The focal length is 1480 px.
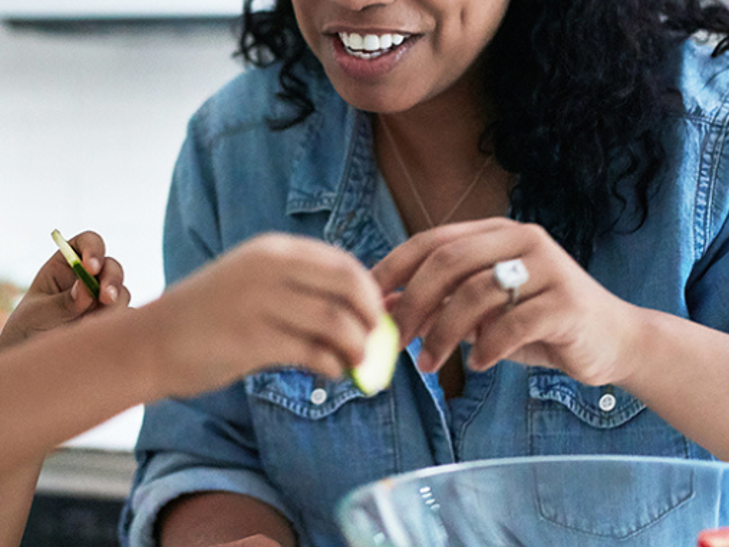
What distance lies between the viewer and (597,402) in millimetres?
1358

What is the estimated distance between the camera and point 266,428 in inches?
55.6

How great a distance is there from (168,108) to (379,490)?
237 centimetres

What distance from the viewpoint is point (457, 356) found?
57.1 inches

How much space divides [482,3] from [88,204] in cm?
199

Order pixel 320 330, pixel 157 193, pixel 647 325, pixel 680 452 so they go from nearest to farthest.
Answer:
pixel 320 330, pixel 647 325, pixel 680 452, pixel 157 193

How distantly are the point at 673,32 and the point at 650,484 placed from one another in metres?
0.65

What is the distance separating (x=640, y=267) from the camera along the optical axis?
137 cm

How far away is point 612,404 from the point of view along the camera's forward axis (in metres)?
1.35

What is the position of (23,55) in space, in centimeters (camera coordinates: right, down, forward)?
(-74, -47, 316)

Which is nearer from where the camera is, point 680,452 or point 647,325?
point 647,325

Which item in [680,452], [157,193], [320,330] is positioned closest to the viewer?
[320,330]

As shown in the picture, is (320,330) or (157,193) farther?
(157,193)

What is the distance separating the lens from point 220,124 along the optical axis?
1.52 metres

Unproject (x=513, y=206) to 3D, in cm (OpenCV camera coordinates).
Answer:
(14, -6, 142)

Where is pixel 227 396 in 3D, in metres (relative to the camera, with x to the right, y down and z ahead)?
(-0.13, 0.12, 1.43)

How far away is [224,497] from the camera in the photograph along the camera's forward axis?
135 centimetres

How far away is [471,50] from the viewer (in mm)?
1324

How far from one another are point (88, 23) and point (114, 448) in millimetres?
867

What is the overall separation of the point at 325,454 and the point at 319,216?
24 cm

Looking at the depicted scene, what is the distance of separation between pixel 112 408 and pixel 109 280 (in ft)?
1.32

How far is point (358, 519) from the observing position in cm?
76

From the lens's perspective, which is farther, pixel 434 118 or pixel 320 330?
pixel 434 118
